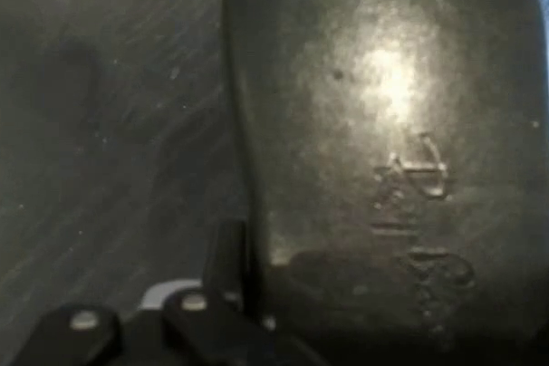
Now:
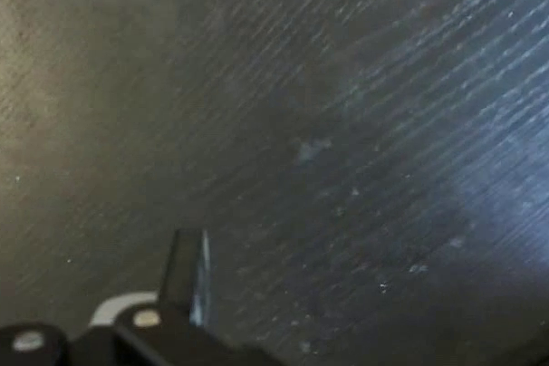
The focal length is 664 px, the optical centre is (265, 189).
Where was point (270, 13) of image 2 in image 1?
out of view
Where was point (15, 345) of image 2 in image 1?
on the gripper
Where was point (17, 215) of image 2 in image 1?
out of view
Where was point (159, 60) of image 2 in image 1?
out of view
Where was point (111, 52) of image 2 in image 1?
out of view
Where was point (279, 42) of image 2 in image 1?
out of view
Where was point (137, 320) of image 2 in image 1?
on the gripper
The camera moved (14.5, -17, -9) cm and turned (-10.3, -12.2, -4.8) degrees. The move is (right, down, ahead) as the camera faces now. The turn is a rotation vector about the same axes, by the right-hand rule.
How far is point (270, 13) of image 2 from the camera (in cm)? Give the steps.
In image 1: out of view, so can't triangulate
Depth ~ 30.5 cm
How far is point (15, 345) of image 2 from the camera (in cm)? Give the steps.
In image 1: it moves with the camera, so can't triangulate
Depth ~ 10.4 cm
